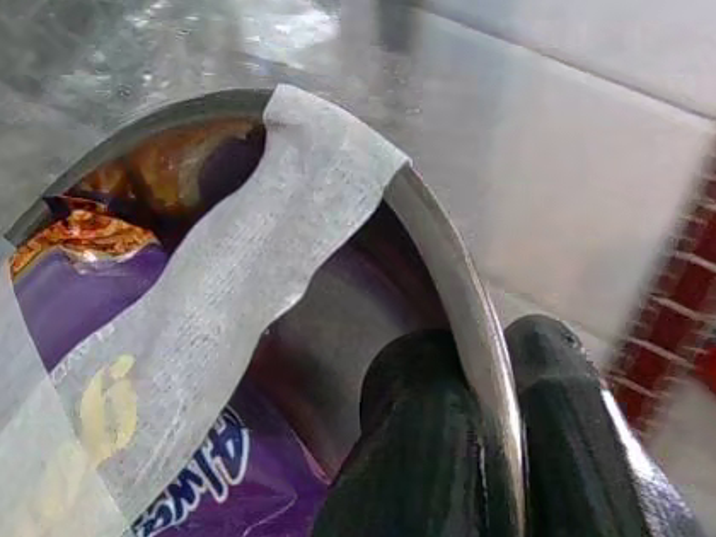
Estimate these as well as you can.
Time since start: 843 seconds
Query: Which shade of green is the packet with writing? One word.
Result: Purple
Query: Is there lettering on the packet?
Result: Yes, the packet has lettering on it.
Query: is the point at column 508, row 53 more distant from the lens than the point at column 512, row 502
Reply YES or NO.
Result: YES.
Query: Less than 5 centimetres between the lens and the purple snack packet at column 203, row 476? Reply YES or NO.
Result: NO.
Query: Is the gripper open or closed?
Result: Closed on a metal rim
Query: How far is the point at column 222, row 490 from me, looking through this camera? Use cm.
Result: 10.2
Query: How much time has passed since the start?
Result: 843 seconds have passed since the start.
